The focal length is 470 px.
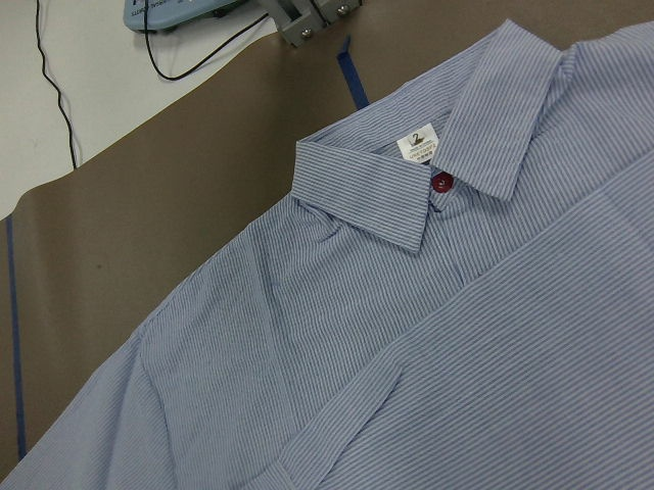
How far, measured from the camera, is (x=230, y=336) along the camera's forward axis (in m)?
0.354

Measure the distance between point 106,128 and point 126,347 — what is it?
375mm

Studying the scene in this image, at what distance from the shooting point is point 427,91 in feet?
1.069

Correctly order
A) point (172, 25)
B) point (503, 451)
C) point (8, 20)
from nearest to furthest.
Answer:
point (503, 451)
point (172, 25)
point (8, 20)

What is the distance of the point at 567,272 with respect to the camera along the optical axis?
26.4 cm

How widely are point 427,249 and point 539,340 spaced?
84 millimetres

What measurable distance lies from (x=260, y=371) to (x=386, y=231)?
5.25 inches

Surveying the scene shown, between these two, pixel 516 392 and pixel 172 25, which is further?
pixel 172 25

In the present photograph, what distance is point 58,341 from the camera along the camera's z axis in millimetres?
434

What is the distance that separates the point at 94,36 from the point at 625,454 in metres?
0.804

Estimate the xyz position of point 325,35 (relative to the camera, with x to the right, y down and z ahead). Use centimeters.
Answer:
(-0.2, -16.6, 37.6)

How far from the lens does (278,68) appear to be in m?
0.391

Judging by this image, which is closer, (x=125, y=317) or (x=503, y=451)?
(x=503, y=451)

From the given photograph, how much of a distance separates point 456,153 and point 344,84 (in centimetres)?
11.5

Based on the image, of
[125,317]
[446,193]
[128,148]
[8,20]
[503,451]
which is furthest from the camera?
[8,20]

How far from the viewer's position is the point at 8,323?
0.472 m

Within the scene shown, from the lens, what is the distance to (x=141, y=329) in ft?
1.273

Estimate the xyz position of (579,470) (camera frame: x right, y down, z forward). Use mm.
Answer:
(127, 114, 237)

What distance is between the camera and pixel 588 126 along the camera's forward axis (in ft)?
0.919

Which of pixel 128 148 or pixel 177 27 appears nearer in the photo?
pixel 128 148

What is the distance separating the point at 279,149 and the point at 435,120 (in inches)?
4.90

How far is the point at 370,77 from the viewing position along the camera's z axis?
0.353 metres

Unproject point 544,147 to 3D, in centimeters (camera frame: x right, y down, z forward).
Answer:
(12.9, -5.8, 28.3)
